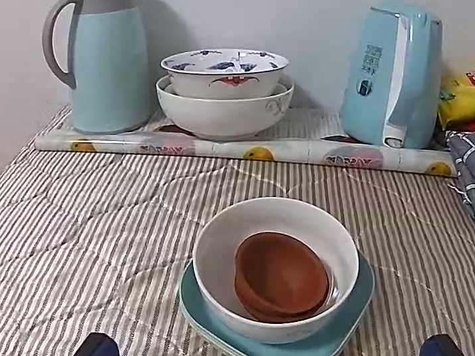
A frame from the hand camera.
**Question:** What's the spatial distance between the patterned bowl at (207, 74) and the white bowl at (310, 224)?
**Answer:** ~261 mm

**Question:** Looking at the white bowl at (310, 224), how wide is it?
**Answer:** Best guess: 122 mm.

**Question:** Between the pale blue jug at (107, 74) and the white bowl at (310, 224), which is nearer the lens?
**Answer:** The white bowl is closer.

